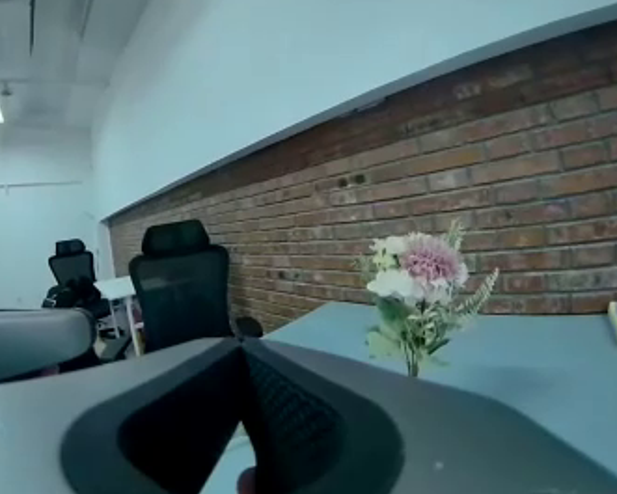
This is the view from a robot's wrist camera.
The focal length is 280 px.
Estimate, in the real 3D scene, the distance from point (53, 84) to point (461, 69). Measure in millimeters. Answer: About 4114 mm, straight-line.
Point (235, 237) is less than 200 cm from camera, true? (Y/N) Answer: Y
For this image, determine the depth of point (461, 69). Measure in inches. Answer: It's 26.5 in away.
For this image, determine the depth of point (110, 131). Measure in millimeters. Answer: I'd say 2643 mm.
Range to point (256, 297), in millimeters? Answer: Around 1447 mm.
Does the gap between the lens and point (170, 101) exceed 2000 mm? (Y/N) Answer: N
